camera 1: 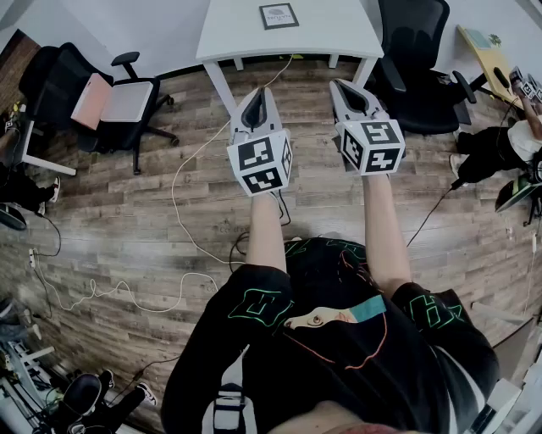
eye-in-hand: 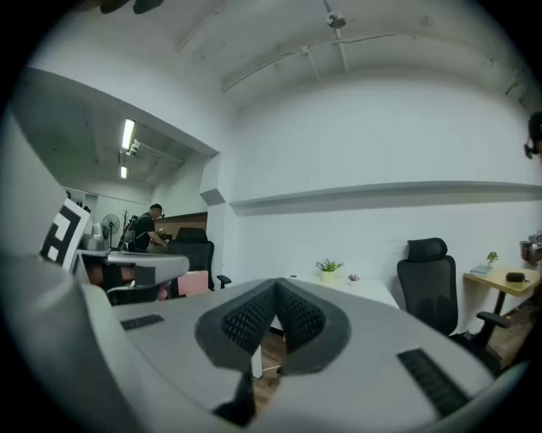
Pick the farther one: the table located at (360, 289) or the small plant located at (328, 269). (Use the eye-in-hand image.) the small plant
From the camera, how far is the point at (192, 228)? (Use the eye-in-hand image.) approximately 1.32 metres
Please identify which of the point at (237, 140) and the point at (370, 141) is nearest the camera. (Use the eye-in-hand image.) the point at (370, 141)
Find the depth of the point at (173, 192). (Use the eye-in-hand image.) approximately 2.69 metres
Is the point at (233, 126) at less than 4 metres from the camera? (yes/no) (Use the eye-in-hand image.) yes
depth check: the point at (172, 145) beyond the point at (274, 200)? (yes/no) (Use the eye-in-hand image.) yes
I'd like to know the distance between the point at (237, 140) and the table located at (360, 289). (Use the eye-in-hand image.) approximately 2.14 metres
